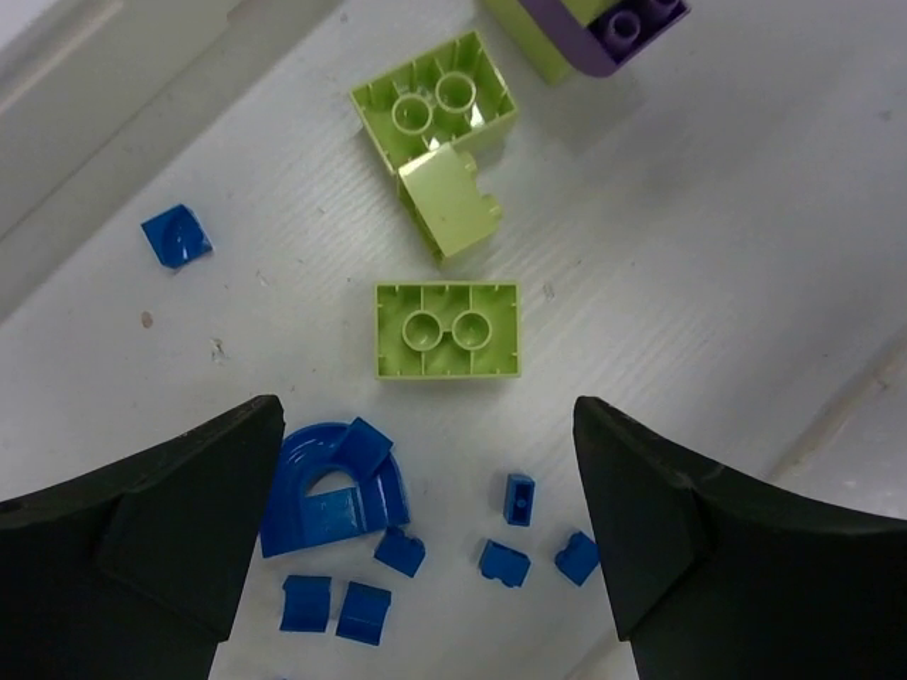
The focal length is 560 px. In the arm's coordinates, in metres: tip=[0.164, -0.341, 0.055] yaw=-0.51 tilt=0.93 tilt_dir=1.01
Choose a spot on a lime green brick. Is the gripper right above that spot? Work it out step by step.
Lime green brick: at (455, 218)
Spot straight below the gripper: (432, 399)
Gap right in the picture ≈ 0.007 m
Gap up in the picture ≈ 0.057 m
Picture right, in the arm's axes = (cos(yaw), sin(yaw)) = (cos(-0.51), sin(-0.51)) = (0.873, -0.488)
Picture up, in the arm's axes = (-sin(yaw), cos(yaw)) = (0.488, 0.873)
Move = gap right · picture right + gap up · picture up = 0.007 · (0.873, -0.488) + 0.057 · (0.488, 0.873) = (0.034, 0.046) m
Target = tip + move = (0.164, -0.341) + (0.034, 0.046) = (0.198, -0.295) m
Length of the move = √(0.034² + 0.046²) = 0.057 m
Lined up (within 0.02 m)? 0.057 ≥ 0.02, so no
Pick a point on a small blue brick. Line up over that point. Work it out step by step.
Small blue brick: at (577, 560)
Spot straight below the gripper: (432, 399)
Gap right in the picture ≈ 0.051 m
Gap up in the picture ≈ -0.059 m
Picture right, in the arm's axes = (cos(yaw), sin(yaw)) = (cos(-0.51), sin(-0.51)) = (0.873, -0.488)
Picture up, in the arm's axes = (-sin(yaw), cos(yaw)) = (0.488, 0.873)
Move = gap right · picture right + gap up · picture up = 0.051 · (0.873, -0.488) + (-0.059) · (0.488, 0.873) = (0.016, -0.076) m
Target = tip + move = (0.164, -0.341) + (0.016, -0.076) = (0.180, -0.417) m
Length of the move = √(0.016² + (-0.076)²) = 0.078 m
Lined up already (within 0.02 m)? 0.078 ≥ 0.02, so no
